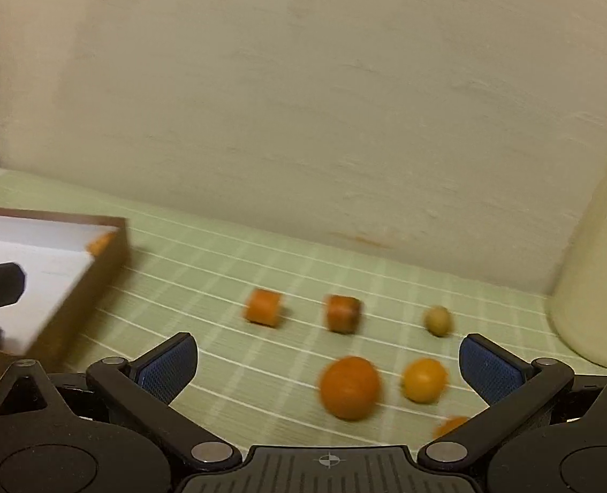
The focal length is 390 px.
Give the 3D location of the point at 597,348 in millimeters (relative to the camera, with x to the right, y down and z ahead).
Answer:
(280, 100, 300)

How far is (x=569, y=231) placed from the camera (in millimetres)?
395

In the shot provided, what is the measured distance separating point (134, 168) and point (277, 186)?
229mm

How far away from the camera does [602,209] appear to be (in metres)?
0.293

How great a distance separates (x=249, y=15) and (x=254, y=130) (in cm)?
14.2

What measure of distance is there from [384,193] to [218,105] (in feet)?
0.759

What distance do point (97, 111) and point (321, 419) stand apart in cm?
53.3

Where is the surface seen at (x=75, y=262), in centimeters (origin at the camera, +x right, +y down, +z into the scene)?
(-24.8, 1.8, 38.3)

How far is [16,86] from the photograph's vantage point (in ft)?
1.838

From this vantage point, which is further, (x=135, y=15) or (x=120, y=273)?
(x=135, y=15)

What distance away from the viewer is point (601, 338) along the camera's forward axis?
0.294 meters

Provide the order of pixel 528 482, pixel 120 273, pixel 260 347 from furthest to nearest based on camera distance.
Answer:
1. pixel 120 273
2. pixel 260 347
3. pixel 528 482

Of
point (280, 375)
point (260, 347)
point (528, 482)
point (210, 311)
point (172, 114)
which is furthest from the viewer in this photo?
point (172, 114)

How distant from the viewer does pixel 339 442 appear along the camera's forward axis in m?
0.240

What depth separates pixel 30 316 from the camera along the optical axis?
30.2 cm

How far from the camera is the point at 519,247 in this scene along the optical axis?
425 millimetres

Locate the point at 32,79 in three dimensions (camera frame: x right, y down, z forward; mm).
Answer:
(-484, -289, 542)

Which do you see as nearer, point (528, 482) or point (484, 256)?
point (528, 482)

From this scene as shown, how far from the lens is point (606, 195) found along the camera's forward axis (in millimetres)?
290

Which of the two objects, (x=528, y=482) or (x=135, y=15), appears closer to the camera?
(x=528, y=482)

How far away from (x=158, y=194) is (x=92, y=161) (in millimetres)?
142

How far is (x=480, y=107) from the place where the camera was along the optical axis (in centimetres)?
37.7

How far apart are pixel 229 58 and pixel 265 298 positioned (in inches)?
11.60
